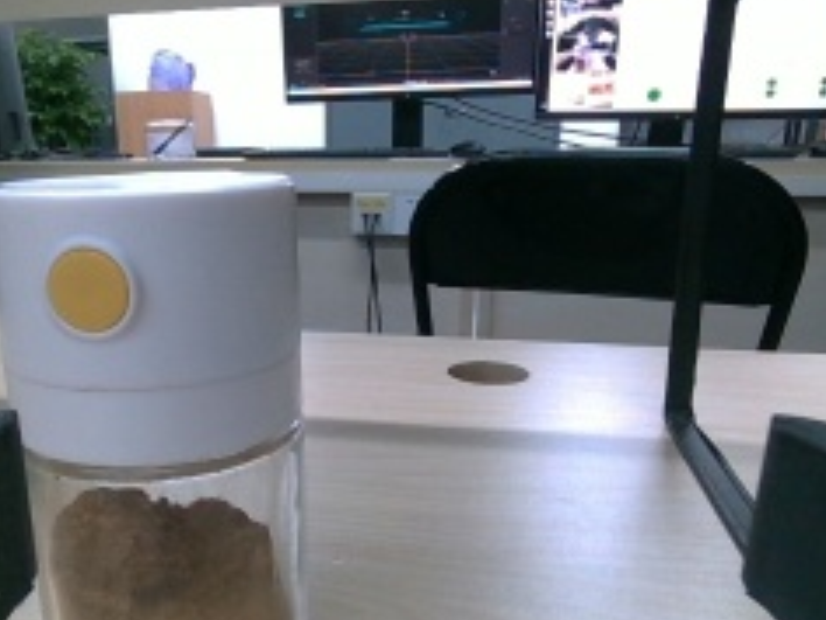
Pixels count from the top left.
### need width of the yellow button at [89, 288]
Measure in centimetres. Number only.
1.4

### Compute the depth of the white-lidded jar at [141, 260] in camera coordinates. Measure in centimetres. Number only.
12.5

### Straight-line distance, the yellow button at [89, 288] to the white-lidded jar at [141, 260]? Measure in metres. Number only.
0.010

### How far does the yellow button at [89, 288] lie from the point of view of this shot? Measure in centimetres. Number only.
12.5

